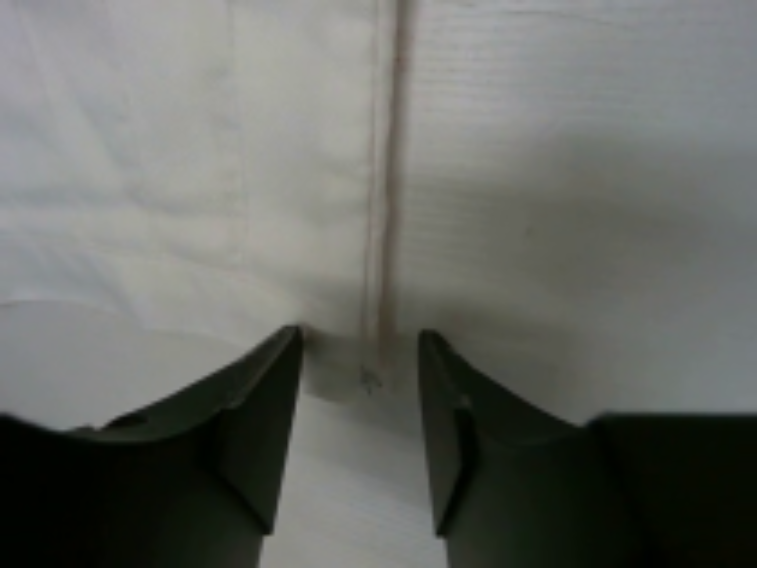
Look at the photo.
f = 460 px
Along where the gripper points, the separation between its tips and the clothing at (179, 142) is 4.7 cm.
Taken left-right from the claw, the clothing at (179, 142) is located 5.7 cm left.
